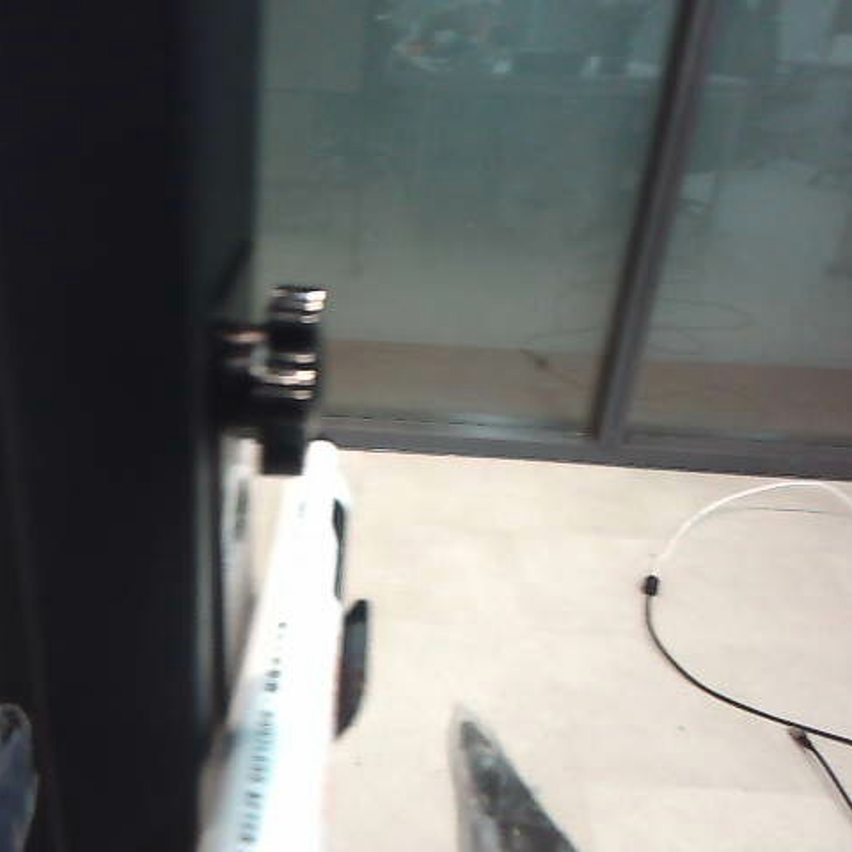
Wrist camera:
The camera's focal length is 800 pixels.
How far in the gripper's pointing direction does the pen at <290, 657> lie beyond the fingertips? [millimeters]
15 mm
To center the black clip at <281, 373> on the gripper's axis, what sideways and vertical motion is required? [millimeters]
right: 5 mm / up: 41 mm
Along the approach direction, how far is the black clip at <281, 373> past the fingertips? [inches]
0.6 in
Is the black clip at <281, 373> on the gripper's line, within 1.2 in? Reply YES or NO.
NO
